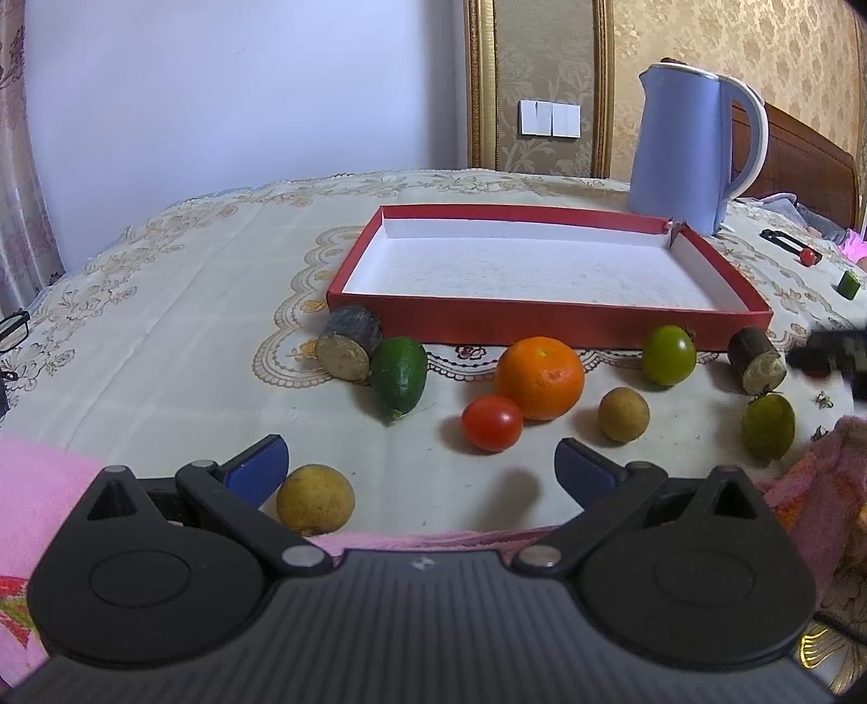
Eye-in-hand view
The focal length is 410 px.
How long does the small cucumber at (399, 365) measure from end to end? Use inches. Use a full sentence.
At full length, the small cucumber at (399, 365) measures close to 1.6 in.
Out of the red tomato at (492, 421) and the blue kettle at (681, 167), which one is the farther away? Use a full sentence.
Of the red tomato at (492, 421) and the blue kettle at (681, 167), the camera is farther from the blue kettle.
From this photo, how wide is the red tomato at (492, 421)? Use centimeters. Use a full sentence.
For the red tomato at (492, 421), the width is 2.6 cm.
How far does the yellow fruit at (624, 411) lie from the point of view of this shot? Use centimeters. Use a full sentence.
From the viewpoint of this photo, the yellow fruit at (624, 411) is 16.6 cm away.
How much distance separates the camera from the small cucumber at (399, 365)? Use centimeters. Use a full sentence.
From where the picture was taken, the small cucumber at (399, 365) is about 19.0 cm away.
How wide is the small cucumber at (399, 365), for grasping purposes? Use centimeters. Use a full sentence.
From the image, the width of the small cucumber at (399, 365) is estimated at 2.7 cm.
